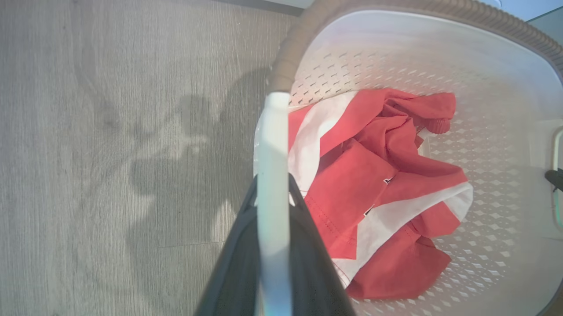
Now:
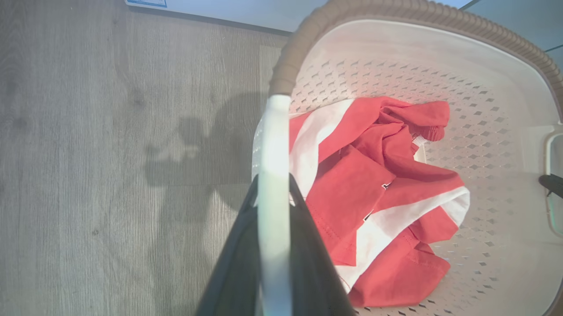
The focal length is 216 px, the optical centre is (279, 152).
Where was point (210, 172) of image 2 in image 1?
[219, 225]
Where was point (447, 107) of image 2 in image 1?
moved
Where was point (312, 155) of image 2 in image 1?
moved
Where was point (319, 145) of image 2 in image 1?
moved
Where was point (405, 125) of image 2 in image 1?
moved
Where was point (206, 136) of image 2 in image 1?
[213, 172]
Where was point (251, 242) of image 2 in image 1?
on the gripper
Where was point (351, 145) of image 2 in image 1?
moved
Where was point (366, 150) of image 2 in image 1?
moved
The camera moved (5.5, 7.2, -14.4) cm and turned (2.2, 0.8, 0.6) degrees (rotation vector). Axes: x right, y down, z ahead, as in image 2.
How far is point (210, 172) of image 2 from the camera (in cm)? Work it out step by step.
Same point in image 1: (219, 225)
Lens distortion: small
Corrected for the turn = (219, 225) rotated by (-2.2, -0.8, -0.6) degrees = (216, 235)
Disparity in y = 235 − 172 = 63 px
Pixels from centre = 235 − 152 = 83 px
Depth = (focal length × move down − pixels from centre × move ahead) / disparity = (216 × 7.2 − 83 × (-14.4)) / 63 = (1555.2 − (-1195.2)) / 63 = 2750.4 / 63 = 43.7 cm
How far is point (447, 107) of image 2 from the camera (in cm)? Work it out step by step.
Same point in image 1: it moved, so can't triangulate
Depth ≈ 23.1 cm
